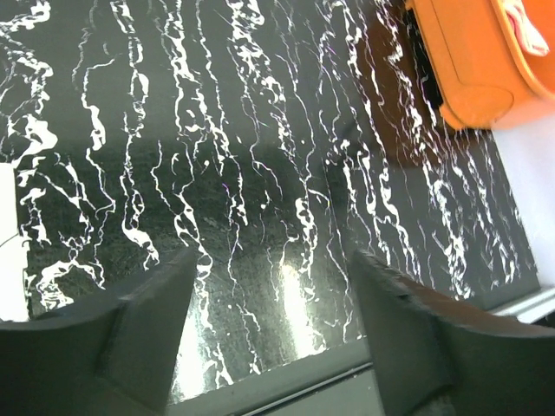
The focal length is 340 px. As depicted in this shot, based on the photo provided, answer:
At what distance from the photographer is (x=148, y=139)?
1.291 ft

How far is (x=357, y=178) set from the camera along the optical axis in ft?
1.758

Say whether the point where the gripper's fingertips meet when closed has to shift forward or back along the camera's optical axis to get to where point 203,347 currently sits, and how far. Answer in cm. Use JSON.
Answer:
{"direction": "forward", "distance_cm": 21.6}

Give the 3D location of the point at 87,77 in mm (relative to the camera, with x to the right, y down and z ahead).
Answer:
(-216, -151, 377)

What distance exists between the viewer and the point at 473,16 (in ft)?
1.965

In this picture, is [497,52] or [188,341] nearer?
[188,341]

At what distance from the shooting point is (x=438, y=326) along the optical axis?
0.232ft

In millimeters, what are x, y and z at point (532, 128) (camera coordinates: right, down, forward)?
(574, -187, 755)

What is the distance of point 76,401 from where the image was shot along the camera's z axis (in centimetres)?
6.4

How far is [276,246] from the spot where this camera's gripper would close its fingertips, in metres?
0.289

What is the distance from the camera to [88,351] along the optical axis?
63mm

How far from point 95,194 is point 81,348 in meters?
0.332

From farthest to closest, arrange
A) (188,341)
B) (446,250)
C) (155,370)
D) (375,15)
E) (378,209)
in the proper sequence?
(375,15) > (446,250) > (378,209) > (188,341) > (155,370)

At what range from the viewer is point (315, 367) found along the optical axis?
423 mm

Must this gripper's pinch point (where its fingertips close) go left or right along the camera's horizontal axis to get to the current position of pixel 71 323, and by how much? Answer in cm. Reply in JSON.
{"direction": "left", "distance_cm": 3.7}

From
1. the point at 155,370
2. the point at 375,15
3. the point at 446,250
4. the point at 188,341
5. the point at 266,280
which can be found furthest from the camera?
the point at 375,15

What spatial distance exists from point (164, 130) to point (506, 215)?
2.329ft

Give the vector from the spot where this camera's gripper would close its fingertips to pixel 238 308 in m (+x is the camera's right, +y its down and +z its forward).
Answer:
(-0.046, 0.095, 0.244)

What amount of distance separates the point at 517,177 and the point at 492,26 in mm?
368

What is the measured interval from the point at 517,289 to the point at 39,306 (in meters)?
0.789

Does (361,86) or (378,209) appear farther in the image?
(361,86)

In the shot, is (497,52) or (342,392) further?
(497,52)

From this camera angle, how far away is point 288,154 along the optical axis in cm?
48.3

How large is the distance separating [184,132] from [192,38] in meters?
0.143

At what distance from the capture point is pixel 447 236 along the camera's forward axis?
608mm

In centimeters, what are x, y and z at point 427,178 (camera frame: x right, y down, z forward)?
(27.3, -6.1, 62.0)

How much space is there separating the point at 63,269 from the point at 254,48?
1.281 ft
